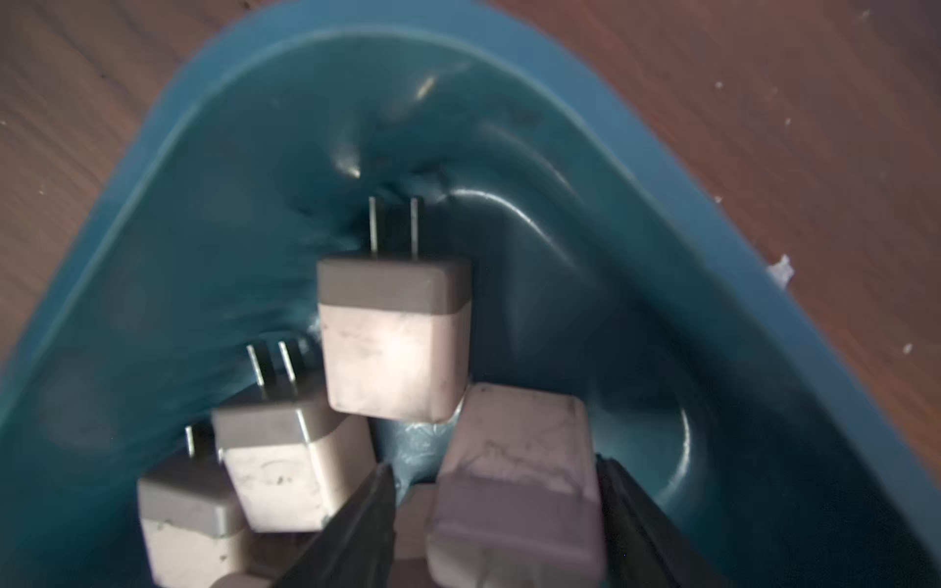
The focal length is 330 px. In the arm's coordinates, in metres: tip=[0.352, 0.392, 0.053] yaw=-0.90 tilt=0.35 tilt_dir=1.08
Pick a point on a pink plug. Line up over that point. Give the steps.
Pink plug: pixel (513, 458)
Where the gripper would land: (493, 486)
Offset right in the image ≈ 0.005 m
Offset up in the image ≈ 0.015 m
Image right, in the arm's axes = (cos(yaw), sin(yaw)) = (cos(-0.90), sin(-0.90)) = (0.622, -0.783)
Image up, in the arm's axes = (-sin(yaw), cos(yaw)) = (0.783, 0.622)
Move = offset right × image right + offset up × image up = 0.005 × (0.622, -0.783) + 0.015 × (0.783, 0.622) = (0.015, 0.005) m
Target = tip + move = (0.352, 0.392) + (0.015, 0.005) = (0.367, 0.397) m
Distance to move = √(0.015² + 0.005²) = 0.016 m
Lined up to begin with (within 0.02 m)? 0.016 < 0.02, so yes
